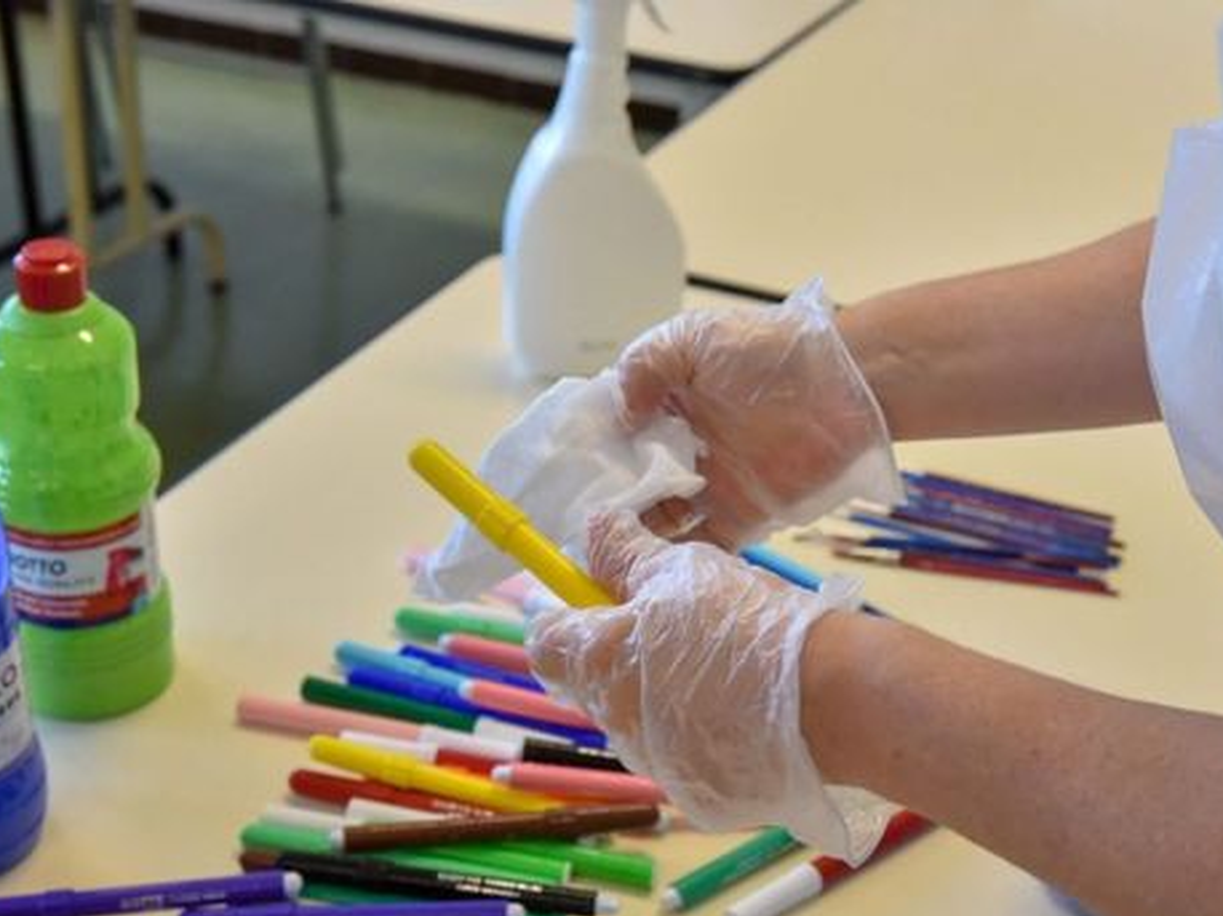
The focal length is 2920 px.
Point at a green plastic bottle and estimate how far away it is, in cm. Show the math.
Position in the image: (76, 490)
Edge pixels: (44, 239), (108, 714)
Apparent size = √((108 − 44)² + (714 − 239)²) = 479 px
True size ≈ 20.3 cm
Depth = focal length × true size / apparent size = 2920 × 20.3 / 479 = 123.7 cm
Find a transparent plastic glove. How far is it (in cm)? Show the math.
Position in the image: (703, 684)
Edge pixels: (591, 527), (861, 858)
Apparent size = √((861 − 591)² + (858 − 527)²) = 427 px
True size ≈ 15.9 cm
Depth = focal length × true size / apparent size = 2920 × 15.9 / 427 = 108.7 cm
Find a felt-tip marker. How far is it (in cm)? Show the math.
Position in the image: (433, 882)
Edge pixels: (241, 855), (618, 906)
Apparent size = √((618 − 241)² + (906 − 855)²) = 380 px
True size ≈ 15.3 cm
Depth = focal length × true size / apparent size = 2920 × 15.3 / 380 = 117.6 cm
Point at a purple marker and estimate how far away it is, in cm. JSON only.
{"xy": [126, 898], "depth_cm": 116.0}
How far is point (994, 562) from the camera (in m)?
1.425
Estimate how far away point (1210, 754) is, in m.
0.974
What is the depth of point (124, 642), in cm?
126.4
